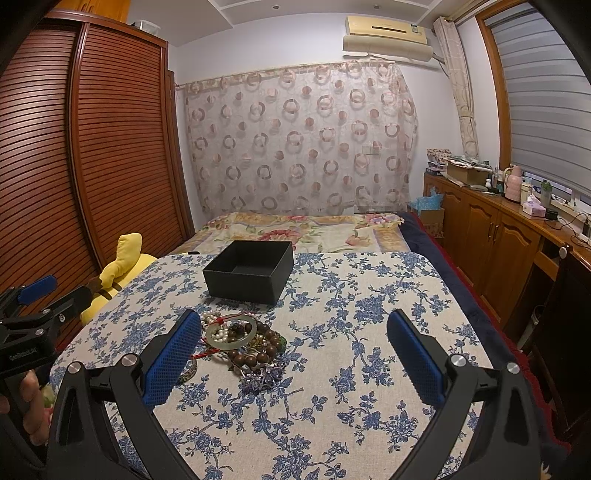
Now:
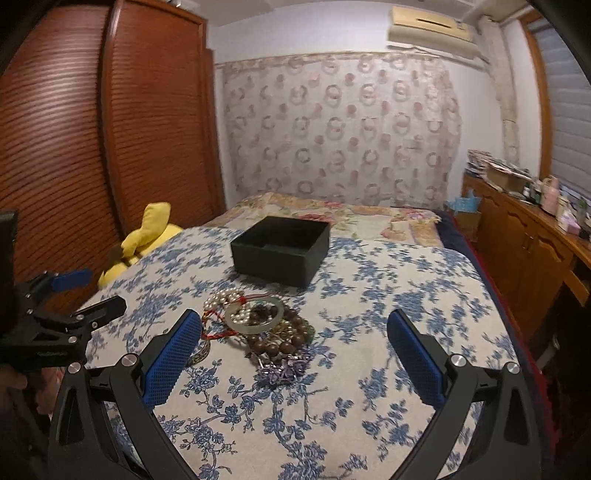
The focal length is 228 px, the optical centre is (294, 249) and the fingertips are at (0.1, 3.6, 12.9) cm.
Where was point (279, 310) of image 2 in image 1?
[252, 326]
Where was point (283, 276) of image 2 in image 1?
[253, 296]
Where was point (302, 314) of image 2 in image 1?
[273, 328]
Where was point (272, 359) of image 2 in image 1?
[252, 369]
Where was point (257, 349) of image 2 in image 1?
[238, 362]
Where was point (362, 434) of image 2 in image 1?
[339, 424]
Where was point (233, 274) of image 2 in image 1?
[208, 298]
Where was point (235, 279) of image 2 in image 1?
[210, 302]
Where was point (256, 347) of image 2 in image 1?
[237, 360]
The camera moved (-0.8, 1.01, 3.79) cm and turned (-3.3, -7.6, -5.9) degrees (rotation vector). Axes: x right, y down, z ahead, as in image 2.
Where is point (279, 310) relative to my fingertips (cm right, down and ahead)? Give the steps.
Match in image 1: (252, 326)
Lens distortion: small
Corrected for the turn = (252, 326) rotated by (3.3, 7.6, 5.9) degrees = (276, 307)
Disparity in x = 276 − 279 = -3 px, too small to triangulate
Estimated depth ≈ 26.6 cm
Right of the camera ≈ -1.8 cm
Down from the camera ≈ 7.4 cm
From the fingertips = (right, down, depth) − fingertips = (-1.8, 7.4, 26.6) − (0.1, 3.6, 12.9) = (-1.9, 3.8, 13.7) cm
Would the fingertips close on that exact spot? no
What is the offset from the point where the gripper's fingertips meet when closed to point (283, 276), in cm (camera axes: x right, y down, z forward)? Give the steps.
Match in image 1: (253, 296)
Lens distortion: small
Corrected for the turn = (253, 296) rotated by (3.3, 7.6, 5.9) degrees = (280, 279)
Disparity in x = 280 − 283 = -3 px, too small to triangulate
Estimated depth ≈ 33.6 cm
Right of the camera ≈ -1.5 cm
Down from the camera ≈ 4.1 cm
From the fingertips = (right, down, depth) − fingertips = (-1.5, 4.1, 33.6) − (0.1, 3.6, 12.9) = (-1.6, 0.5, 20.7) cm
Would the fingertips close on that exact spot? no
